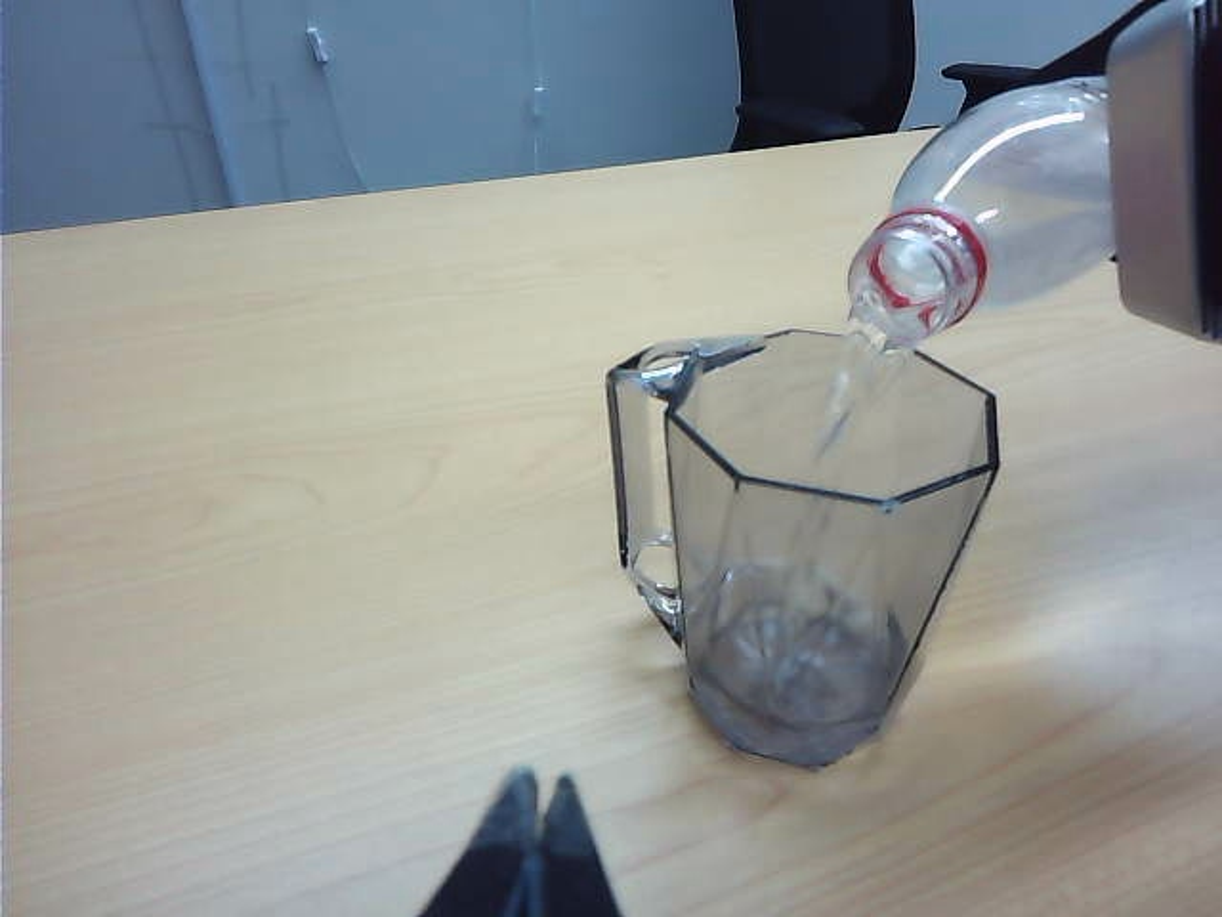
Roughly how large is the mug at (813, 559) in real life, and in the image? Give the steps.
True span ~ 12.1 cm
Edges: (796, 330), (828, 761)
Span in the image = sqrt((828 - 796)**2 + (761 - 330)**2) = 432 px
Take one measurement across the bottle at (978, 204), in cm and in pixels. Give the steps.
True span ~ 5.1 cm
Edges: (946, 128), (1018, 301)
Span in the image = sqrt((1018 - 946)**2 + (301 - 128)**2) = 187 px
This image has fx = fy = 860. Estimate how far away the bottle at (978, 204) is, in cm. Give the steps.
Distance = focal length * true span / span in the image = 860 * 5.1 / 187 = 23.5 cm
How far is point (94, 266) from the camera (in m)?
0.55
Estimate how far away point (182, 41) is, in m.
1.56
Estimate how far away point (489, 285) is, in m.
0.53
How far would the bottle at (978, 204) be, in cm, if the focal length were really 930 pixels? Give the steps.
Distance = focal length * true span / span in the image = 930 * 5.1 / 187 = 25.4 cm
